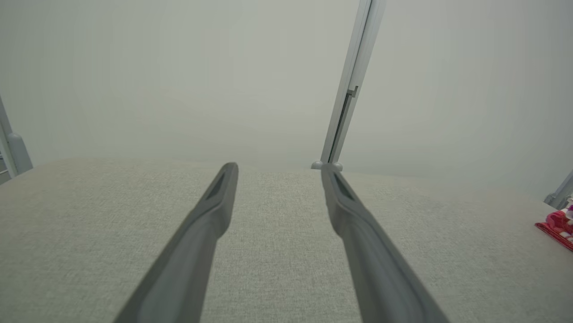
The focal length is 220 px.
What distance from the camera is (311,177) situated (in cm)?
41.5

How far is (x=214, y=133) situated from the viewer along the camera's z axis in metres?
0.690

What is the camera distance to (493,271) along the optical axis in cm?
25.6

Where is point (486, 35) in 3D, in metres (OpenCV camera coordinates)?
(0.590, -0.349, 0.611)

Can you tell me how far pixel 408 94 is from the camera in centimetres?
67.9

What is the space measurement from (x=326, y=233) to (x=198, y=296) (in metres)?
0.234

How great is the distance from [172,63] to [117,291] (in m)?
0.573

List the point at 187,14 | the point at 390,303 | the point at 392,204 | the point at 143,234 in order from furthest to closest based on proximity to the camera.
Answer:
1. the point at 187,14
2. the point at 392,204
3. the point at 143,234
4. the point at 390,303

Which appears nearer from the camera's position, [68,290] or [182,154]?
[68,290]

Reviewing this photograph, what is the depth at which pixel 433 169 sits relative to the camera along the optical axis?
813mm

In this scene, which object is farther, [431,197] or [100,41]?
[100,41]

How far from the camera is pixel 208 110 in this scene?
657 millimetres

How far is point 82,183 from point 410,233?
47.4 centimetres

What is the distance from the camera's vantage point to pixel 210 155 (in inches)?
28.45

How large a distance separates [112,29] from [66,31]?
12.5cm

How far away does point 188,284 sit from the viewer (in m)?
0.058

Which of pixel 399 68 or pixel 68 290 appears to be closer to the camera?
pixel 68 290

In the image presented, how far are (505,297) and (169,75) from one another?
78.0 cm

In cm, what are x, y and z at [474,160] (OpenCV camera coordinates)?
(71.6, 2.3, 80.8)

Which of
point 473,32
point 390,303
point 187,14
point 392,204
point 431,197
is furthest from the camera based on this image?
point 473,32

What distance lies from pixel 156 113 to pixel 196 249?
2.301 feet

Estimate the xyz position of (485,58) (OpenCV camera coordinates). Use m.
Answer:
(0.611, -0.294, 0.640)

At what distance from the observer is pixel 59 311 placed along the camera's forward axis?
0.161 m
